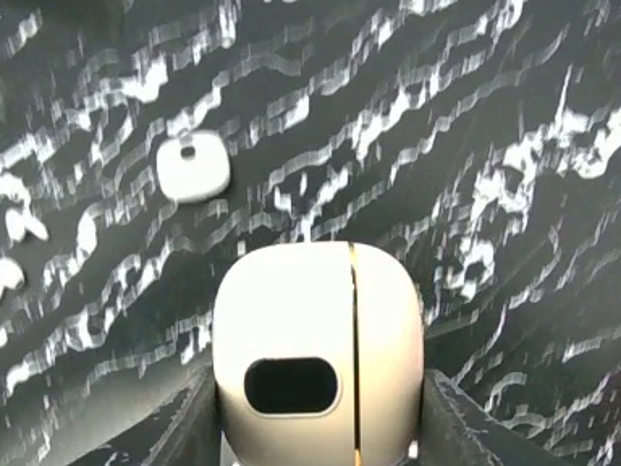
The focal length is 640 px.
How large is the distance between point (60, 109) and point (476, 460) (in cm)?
53.1

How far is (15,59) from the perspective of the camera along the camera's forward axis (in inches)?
22.45

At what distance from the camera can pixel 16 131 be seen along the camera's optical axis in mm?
539

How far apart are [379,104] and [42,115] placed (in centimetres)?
27.9

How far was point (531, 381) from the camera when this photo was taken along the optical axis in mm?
413

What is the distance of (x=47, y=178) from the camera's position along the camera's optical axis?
1.698 feet

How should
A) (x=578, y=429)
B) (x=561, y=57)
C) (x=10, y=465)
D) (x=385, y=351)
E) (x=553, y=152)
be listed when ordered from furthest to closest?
(x=561, y=57) → (x=553, y=152) → (x=10, y=465) → (x=578, y=429) → (x=385, y=351)

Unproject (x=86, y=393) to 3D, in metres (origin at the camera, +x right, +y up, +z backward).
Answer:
(-0.159, -0.114, -0.443)

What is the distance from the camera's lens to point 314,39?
0.544 metres

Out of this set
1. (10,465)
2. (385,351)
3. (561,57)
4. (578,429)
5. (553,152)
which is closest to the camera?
(385,351)

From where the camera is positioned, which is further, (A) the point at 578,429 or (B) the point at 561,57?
(B) the point at 561,57

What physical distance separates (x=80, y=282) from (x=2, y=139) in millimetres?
152

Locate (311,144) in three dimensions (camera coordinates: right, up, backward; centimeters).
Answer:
(0.1, 6.8, -50.4)

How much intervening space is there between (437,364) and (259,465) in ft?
1.008

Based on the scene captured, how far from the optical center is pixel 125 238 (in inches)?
19.23

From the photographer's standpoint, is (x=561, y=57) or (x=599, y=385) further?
(x=561, y=57)

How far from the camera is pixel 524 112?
0.495 meters

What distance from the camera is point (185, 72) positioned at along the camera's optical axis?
21.44 inches

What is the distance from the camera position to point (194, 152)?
0.490 metres

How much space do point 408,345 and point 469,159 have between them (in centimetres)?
37.7

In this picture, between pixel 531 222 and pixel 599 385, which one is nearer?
pixel 599 385

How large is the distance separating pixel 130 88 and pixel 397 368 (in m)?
0.472

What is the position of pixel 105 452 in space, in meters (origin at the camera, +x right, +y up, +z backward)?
(-0.030, -0.032, -0.091)
